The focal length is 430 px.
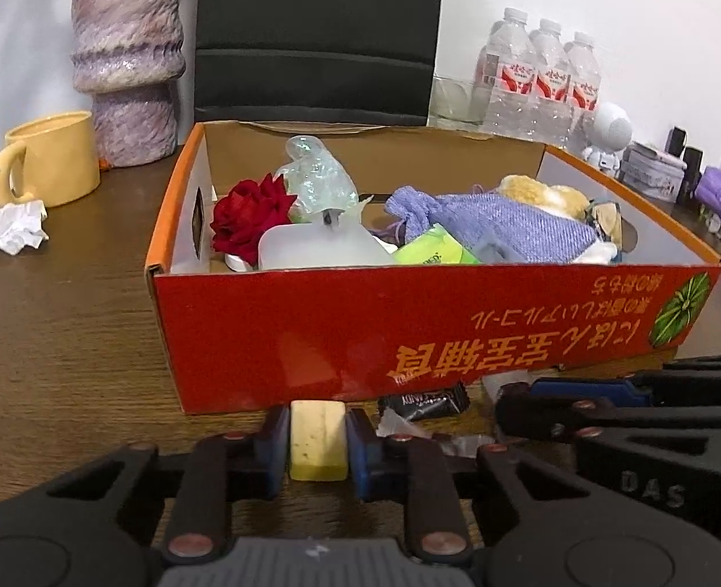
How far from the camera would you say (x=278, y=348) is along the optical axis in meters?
0.154

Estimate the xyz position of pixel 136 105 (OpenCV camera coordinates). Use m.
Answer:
(-0.239, -0.210, 0.394)

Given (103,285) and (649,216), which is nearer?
(103,285)

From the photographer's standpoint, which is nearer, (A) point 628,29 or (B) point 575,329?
(B) point 575,329

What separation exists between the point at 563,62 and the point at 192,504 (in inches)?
26.42

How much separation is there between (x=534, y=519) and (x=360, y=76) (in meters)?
0.452

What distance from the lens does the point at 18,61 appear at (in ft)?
1.292

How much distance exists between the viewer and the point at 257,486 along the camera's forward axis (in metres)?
0.089

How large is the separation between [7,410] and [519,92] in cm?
63.0

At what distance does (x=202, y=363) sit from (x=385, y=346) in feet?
0.230

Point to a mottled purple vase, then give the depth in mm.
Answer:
[124,58], 347 mm

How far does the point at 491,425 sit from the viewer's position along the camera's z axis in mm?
181

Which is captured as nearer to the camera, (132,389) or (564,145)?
(132,389)

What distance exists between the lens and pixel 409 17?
392 mm

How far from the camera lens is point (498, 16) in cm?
50.5

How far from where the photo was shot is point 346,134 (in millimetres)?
340

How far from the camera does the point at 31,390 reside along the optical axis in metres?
0.161

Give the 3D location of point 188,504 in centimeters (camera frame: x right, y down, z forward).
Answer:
(-3.0, 3.7, 6.5)
